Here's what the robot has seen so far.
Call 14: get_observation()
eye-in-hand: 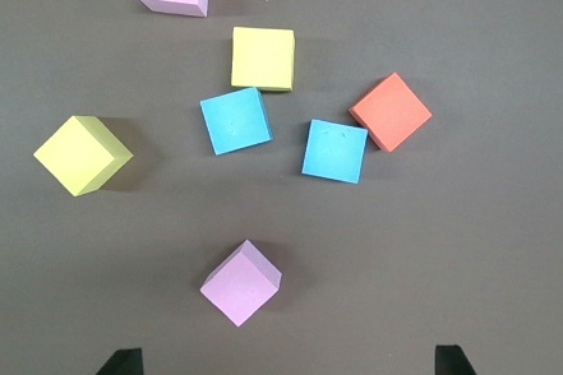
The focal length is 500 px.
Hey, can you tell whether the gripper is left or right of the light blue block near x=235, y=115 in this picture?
right
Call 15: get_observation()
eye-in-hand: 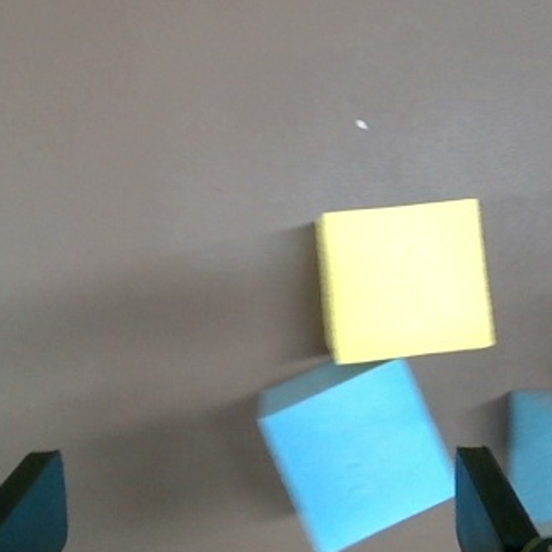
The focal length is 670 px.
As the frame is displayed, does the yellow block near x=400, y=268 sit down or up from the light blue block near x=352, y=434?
up
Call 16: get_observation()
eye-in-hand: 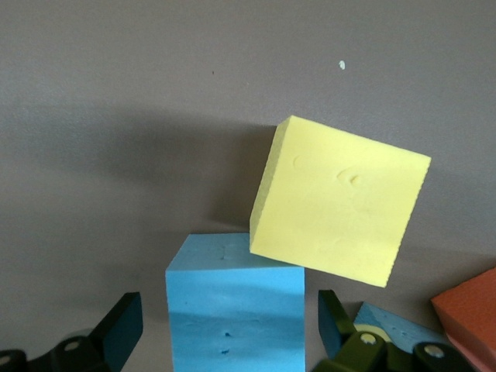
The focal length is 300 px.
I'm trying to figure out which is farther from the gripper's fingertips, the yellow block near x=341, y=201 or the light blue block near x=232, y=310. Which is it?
the yellow block
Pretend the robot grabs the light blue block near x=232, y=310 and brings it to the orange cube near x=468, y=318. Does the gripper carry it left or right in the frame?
right
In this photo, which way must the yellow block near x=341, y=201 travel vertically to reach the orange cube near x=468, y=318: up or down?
down
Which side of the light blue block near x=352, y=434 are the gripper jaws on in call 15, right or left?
left
